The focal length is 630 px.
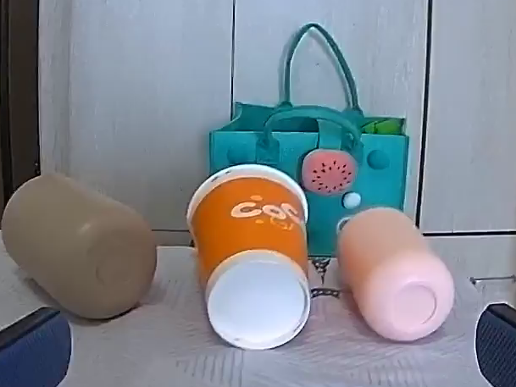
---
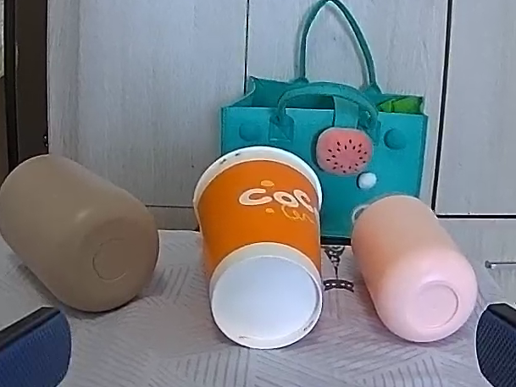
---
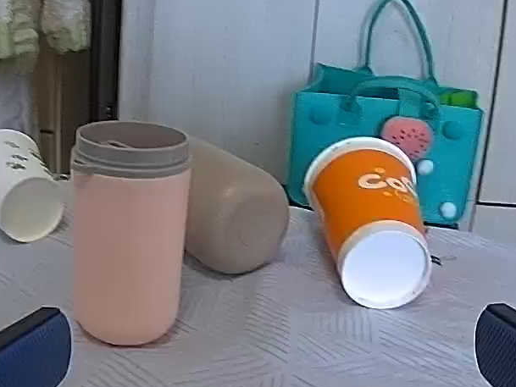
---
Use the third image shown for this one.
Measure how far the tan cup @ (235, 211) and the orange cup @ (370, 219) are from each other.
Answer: Just about 0.087 metres.
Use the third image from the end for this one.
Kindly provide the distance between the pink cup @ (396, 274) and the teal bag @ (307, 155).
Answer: roughly 0.554 metres
